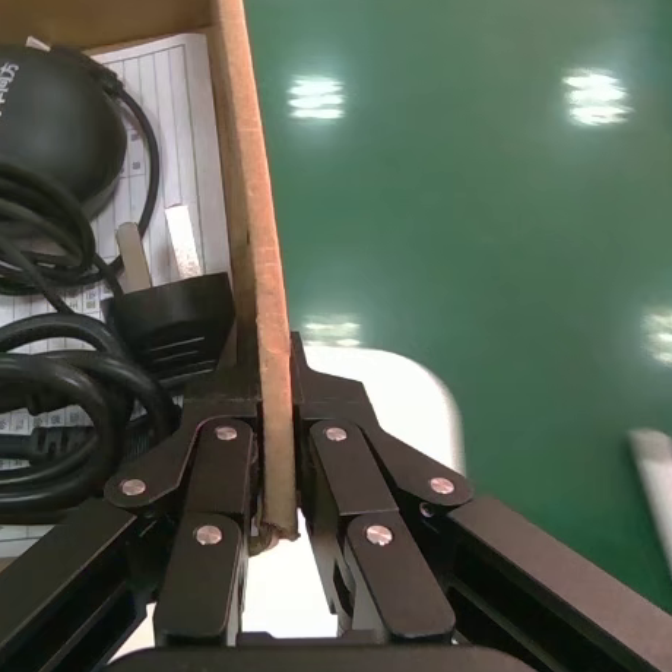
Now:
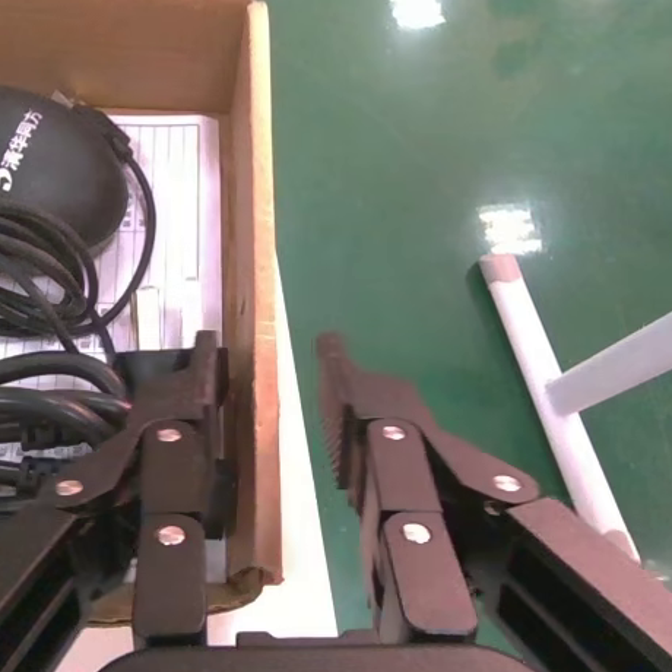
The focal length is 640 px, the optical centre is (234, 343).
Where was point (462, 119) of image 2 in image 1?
[632, 291]
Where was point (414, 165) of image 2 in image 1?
[579, 334]
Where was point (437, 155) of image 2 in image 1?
[603, 326]
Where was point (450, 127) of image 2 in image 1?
[619, 299]
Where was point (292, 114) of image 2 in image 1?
[467, 276]
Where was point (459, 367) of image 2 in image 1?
[605, 537]
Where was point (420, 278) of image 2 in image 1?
[574, 445]
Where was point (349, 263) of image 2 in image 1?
[507, 423]
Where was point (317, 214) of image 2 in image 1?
[481, 372]
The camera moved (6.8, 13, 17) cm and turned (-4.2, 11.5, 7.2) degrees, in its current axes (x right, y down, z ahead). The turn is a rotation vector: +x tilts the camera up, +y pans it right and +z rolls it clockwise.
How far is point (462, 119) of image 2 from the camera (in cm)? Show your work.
In image 1: (632, 291)
Lens distortion: small
With the camera's turn undone = (632, 291) rotated by (4.2, -11.5, -7.2) degrees = (464, 213)
Disparity in y = 213 - 119 = 94 px
Pixels from centre = 213 - 343 = -130 px
Depth = (focal length * move down - pixels from centre * move ahead) / disparity = (640 * 13 - (-130) * 17) / 94 = (8320 - (-2210)) / 94 = 10530 / 94 = 112.0 cm
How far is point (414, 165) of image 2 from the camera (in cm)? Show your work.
In image 1: (579, 334)
Lens distortion: small
With the camera's turn undone = (579, 334) rotated by (4.2, -11.5, -7.2) degrees = (423, 257)
Disparity in y = 257 - 165 = 92 px
Pixels from centre = 257 - 343 = -86 px
Depth = (focal length * move down - pixels from centre * move ahead) / disparity = (640 * 13 - (-86) * 17) / 92 = (8320 - (-1462)) / 92 = 9782 / 92 = 106.3 cm
